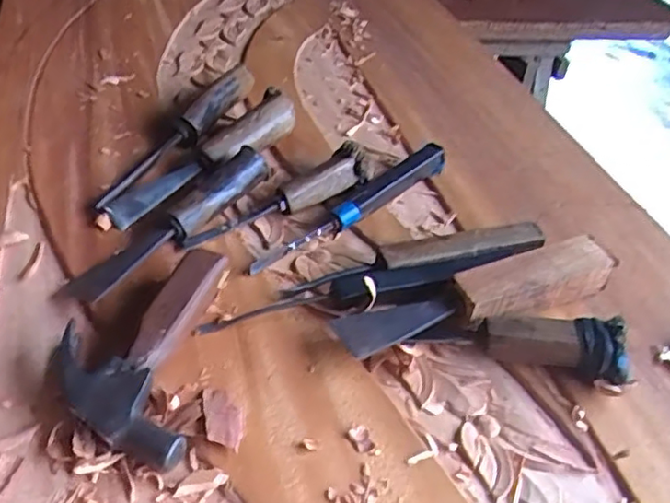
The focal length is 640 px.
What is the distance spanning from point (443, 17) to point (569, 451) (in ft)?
2.097

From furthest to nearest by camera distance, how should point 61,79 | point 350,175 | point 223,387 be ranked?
point 61,79, point 350,175, point 223,387

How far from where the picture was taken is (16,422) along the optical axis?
0.371 metres

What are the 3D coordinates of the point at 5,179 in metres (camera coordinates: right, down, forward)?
(-0.275, -0.060, 0.525)

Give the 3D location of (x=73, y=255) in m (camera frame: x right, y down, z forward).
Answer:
(-0.197, 0.003, 0.475)

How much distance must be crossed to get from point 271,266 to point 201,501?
0.186 m

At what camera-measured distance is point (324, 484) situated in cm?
35.8

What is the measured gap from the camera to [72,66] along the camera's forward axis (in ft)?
2.200

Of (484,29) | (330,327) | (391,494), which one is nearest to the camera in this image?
(391,494)

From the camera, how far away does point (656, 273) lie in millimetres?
522

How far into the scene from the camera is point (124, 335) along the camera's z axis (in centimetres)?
43.0

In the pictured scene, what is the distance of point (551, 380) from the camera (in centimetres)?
42.9

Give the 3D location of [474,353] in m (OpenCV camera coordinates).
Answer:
(0.095, 0.070, 0.439)

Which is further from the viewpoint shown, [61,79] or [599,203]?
[61,79]

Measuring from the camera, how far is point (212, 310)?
1.459 ft

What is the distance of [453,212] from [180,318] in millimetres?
263

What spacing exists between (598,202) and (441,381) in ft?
0.891

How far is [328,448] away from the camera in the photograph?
1.230 feet

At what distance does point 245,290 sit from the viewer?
0.462 metres

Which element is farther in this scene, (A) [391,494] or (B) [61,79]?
(B) [61,79]

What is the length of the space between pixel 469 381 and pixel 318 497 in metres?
0.132

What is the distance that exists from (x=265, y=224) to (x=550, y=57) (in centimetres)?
72.9

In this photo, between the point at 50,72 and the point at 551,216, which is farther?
the point at 50,72
